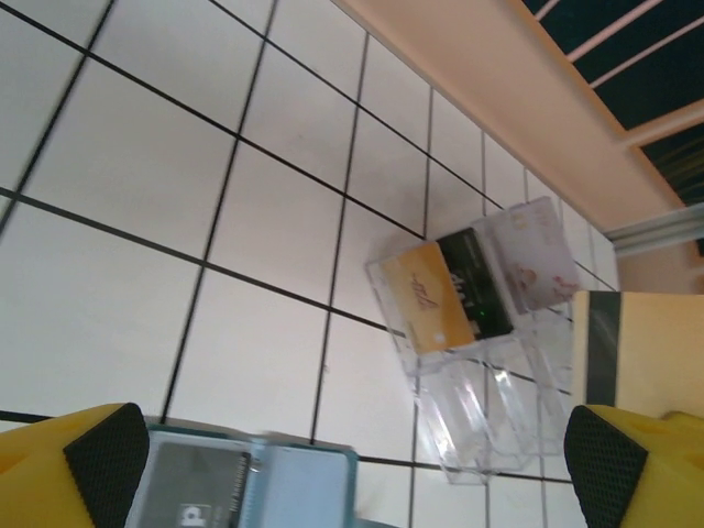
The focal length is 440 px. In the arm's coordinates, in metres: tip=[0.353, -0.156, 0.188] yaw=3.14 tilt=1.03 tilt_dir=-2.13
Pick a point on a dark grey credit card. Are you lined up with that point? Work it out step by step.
Dark grey credit card: at (196, 483)
Where the gripper would land if lowered straight down: (122, 425)
Error right in the picture: about 0.038 m
Error up in the picture: about -0.029 m
Picture right, in the arm's axes = (cos(yaw), sin(yaw)) = (cos(3.14), sin(3.14)) = (-1.000, 0.002)
Picture up, in the arm's axes = (-sin(yaw), cos(yaw)) = (-0.002, -1.000)
Move = error right * picture right + error up * picture up = 0.038 * (-1.000, 0.002) + (-0.029) * (-0.002, -1.000) = (-0.038, 0.029) m
Target = tip + move = (0.353, -0.156) + (-0.038, 0.029) = (0.315, -0.127) m
Distance to move = sqrt((-0.038)^2 + 0.029^2) = 0.048 m
Lined up (within 0.02 m)? 0.048 >= 0.02, so no
